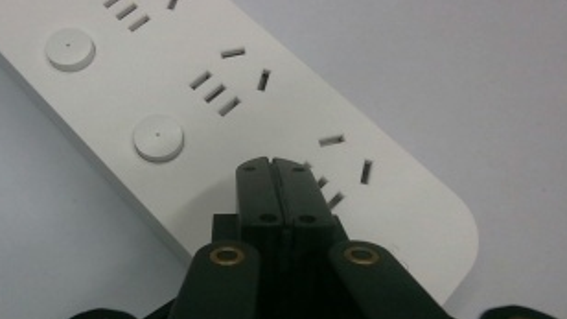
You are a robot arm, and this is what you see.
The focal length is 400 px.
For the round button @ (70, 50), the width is 0.5 in.
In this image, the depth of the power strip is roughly 4.8 in.
